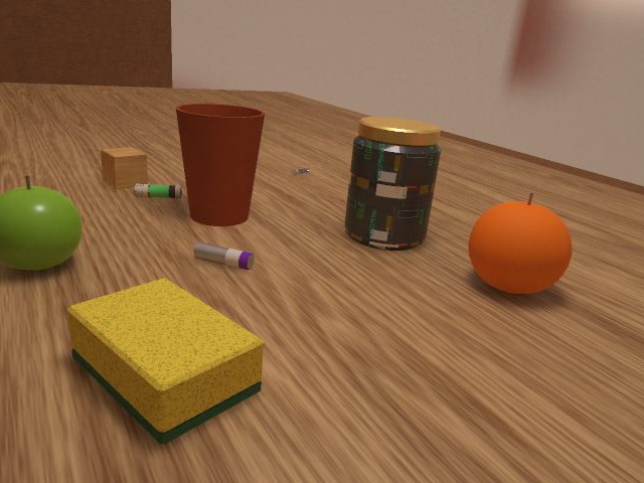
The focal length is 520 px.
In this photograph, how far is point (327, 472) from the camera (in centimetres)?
23.8

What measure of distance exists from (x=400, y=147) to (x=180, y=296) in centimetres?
24.6

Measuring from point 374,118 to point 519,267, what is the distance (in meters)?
0.206

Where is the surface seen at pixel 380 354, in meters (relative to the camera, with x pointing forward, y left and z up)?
(0.332, -0.038, -0.073)

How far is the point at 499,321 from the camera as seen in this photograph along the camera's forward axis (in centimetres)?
38.7

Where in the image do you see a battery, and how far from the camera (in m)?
[158, 190], 0.582 m

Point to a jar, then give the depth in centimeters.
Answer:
(391, 182), 47.0 centimeters

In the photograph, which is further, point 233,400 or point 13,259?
point 13,259

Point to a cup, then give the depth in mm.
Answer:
[219, 160], 488 mm

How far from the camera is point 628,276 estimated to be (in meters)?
0.492

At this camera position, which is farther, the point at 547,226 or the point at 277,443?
the point at 547,226

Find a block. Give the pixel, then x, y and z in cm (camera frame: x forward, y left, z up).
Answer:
(124, 167), at (60.2, 23.0, 8.6)

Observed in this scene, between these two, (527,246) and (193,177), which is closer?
(527,246)

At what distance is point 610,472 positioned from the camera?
0.830 feet

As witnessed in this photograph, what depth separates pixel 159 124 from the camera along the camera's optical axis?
1011 mm

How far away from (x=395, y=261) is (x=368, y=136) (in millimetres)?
117

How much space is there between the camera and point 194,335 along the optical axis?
0.898 feet

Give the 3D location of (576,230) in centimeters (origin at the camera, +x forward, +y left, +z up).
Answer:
(61.0, -30.2, 1.3)

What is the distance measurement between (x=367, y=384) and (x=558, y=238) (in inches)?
7.93

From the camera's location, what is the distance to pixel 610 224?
25.39 inches

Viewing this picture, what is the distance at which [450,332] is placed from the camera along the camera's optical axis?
365 mm
